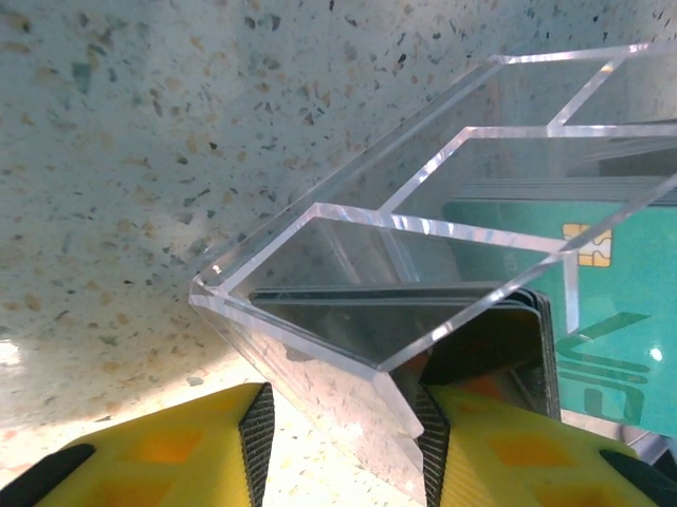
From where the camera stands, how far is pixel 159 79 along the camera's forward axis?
6.9cm

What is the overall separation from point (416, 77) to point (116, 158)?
6.6cm

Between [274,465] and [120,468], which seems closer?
[120,468]

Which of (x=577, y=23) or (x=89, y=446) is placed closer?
(x=89, y=446)

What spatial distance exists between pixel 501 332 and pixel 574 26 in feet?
0.312

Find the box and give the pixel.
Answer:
[349,264]

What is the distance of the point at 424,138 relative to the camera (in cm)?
9.9

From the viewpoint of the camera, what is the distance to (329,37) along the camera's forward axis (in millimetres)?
81

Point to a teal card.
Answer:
(625,286)

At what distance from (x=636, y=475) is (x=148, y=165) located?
0.292 ft

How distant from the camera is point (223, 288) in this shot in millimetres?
89

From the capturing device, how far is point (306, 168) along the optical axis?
90 millimetres

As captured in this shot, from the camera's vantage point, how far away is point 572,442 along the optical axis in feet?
0.208

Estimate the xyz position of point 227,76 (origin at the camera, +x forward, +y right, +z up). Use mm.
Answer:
(74, -20, 32)

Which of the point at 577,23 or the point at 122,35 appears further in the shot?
the point at 577,23

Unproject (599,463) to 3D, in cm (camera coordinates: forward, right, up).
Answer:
(5.8, 3.7, -3.0)

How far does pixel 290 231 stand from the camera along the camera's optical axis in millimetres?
93

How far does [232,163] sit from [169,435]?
5.0 centimetres

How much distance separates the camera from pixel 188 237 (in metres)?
0.083
